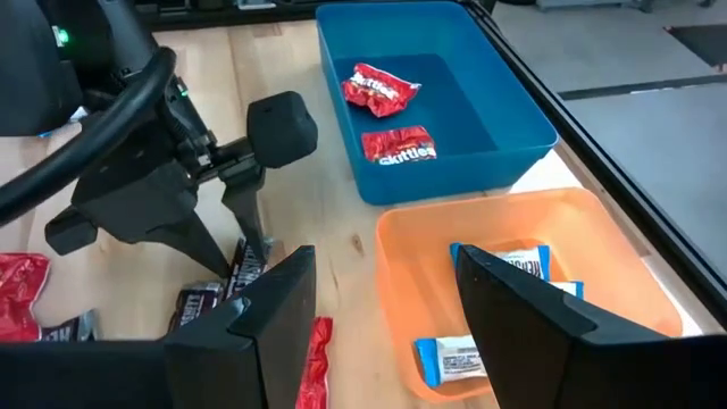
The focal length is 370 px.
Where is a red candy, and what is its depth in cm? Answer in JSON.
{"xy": [375, 90], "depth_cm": 41.7}
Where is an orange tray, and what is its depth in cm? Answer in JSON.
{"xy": [559, 217], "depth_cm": 31.7}
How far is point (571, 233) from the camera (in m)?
0.315
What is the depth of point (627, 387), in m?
0.050
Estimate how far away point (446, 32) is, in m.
0.480
